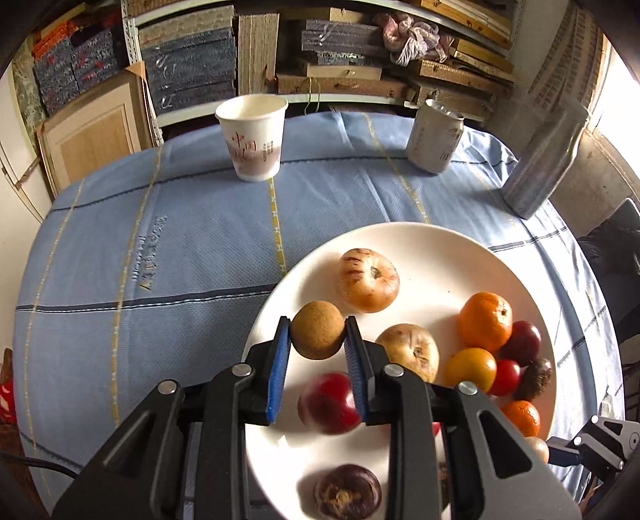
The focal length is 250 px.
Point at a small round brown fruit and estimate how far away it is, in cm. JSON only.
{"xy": [317, 335], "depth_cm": 10.7}
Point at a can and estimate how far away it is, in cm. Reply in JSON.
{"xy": [435, 135], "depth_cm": 24.4}
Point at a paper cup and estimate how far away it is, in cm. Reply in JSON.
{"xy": [251, 138], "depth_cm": 20.6}
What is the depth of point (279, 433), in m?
0.119
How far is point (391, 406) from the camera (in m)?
0.067
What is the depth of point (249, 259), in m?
0.203
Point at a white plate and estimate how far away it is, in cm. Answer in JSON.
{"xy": [447, 248], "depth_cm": 19.1}
